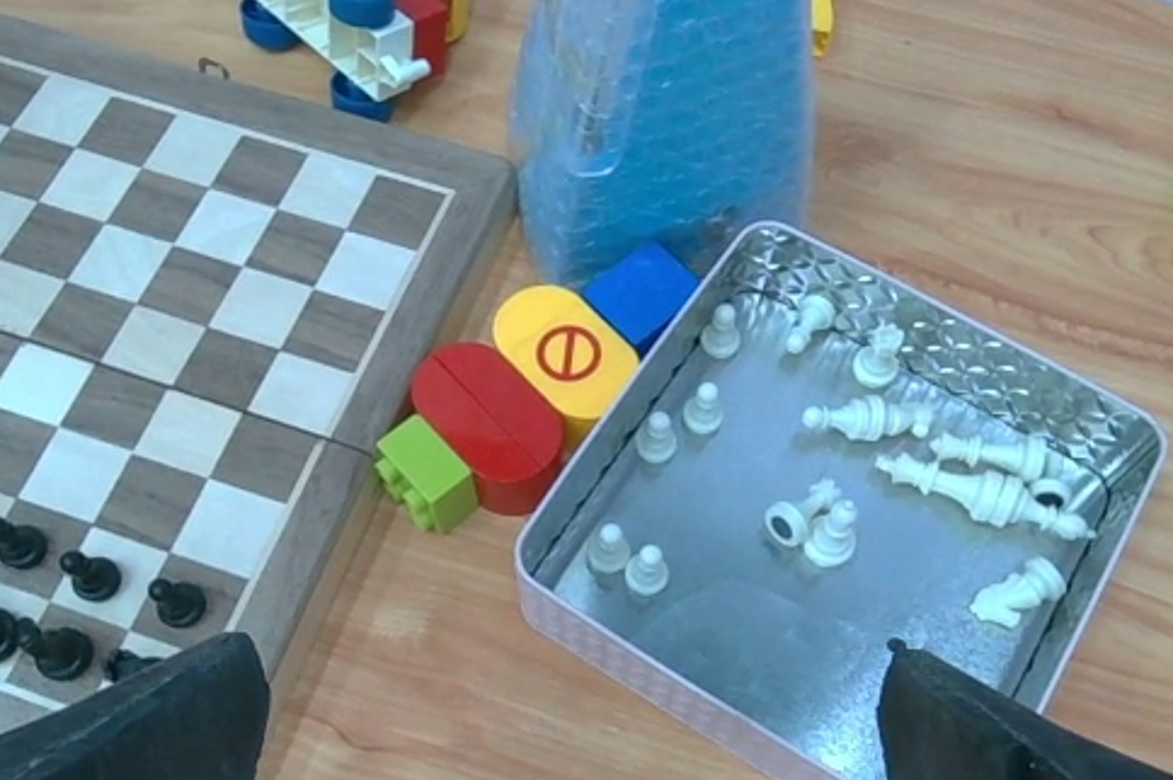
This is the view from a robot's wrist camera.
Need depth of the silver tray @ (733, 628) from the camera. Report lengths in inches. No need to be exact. Close to 15 in.
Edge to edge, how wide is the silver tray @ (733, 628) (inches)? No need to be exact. Probably around 7 in.
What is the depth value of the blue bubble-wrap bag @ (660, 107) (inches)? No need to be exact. 14 in from the camera.
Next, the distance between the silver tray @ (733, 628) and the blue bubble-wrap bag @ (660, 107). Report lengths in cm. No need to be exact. Looks like 18 cm.
